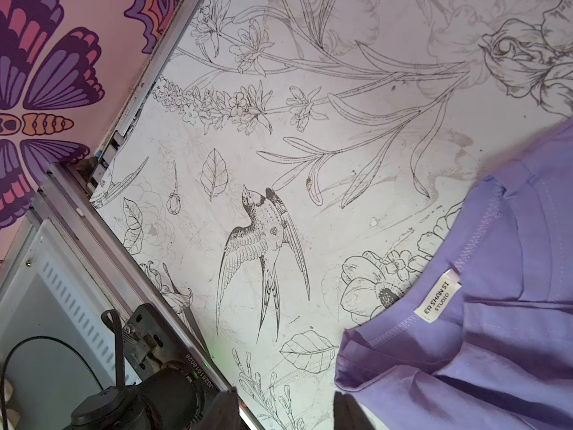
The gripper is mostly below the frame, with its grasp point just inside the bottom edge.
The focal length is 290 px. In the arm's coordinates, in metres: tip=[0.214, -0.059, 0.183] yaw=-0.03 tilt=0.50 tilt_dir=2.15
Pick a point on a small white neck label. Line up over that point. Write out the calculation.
Small white neck label: pixel (448, 286)
Spot straight below the gripper: (344, 291)
Gap right in the image ≈ 0.085 m
Gap up in the image ≈ 0.010 m
Image right, in the arm's axes = (cos(yaw), sin(yaw)) = (cos(-0.03), sin(-0.03)) = (1.000, -0.030)
Image up, in the arm's axes = (-sin(yaw), cos(yaw)) = (0.030, 1.000)
Move = gap right × image right + gap up × image up = 0.085 × (1.000, -0.030) + 0.010 × (0.030, 1.000) = (0.085, 0.007) m
Target = tip + move = (0.214, -0.059) + (0.085, 0.007) = (0.299, -0.052) m
Distance to move = √(0.085² + 0.007²) = 0.085 m
Already lined up (within 0.02 m)? 0.085 ≥ 0.02, so no
